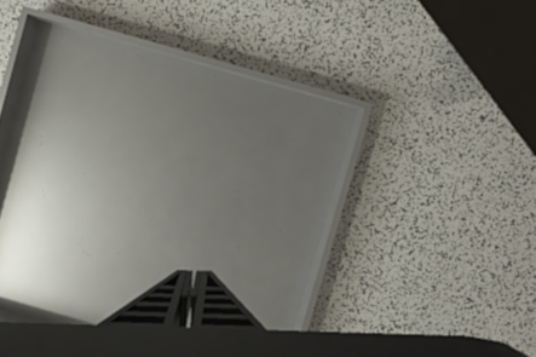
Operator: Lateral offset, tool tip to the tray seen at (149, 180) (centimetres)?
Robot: left by 5.1
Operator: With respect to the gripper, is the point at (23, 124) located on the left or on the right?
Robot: left
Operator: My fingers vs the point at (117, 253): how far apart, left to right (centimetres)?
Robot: left by 7.6
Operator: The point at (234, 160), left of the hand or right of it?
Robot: right
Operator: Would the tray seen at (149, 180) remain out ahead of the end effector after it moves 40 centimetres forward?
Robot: Nope
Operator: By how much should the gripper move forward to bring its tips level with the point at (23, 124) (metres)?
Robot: 0.189
